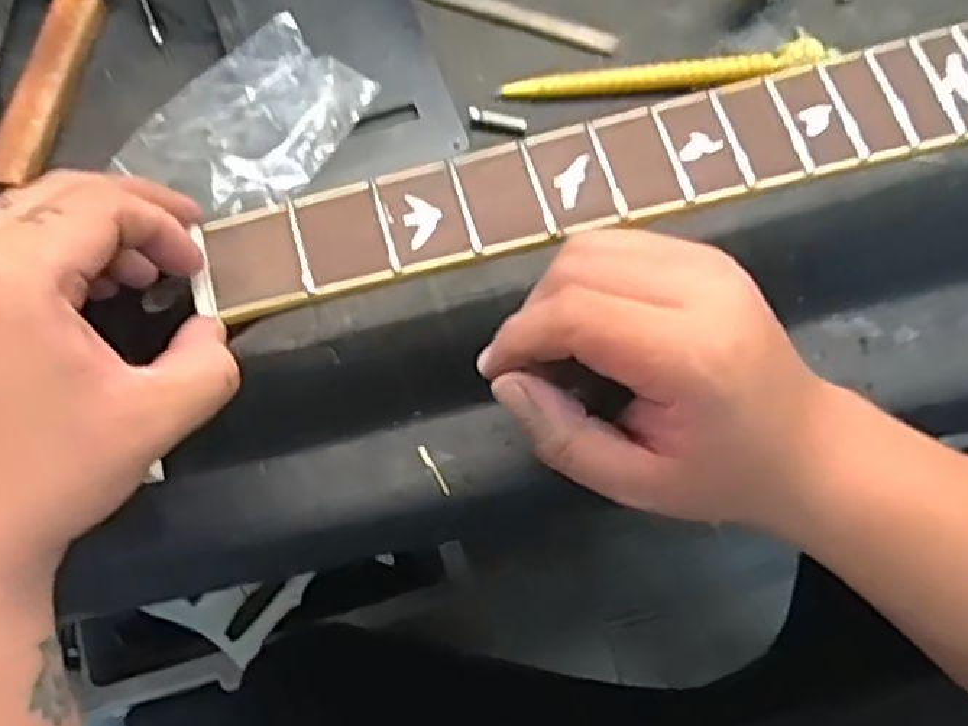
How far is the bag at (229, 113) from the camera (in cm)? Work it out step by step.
Endpoints: (291, 13), (155, 181)
Actual size ≈ 10.2 cm
Apparent size = √((291 - 155)² + (181 - 13)²) = 216 px
Focal length ≈ 880 px
Depth = focal length · actual size / apparent size = 880 · 10.2 / 216 = 41.6 cm
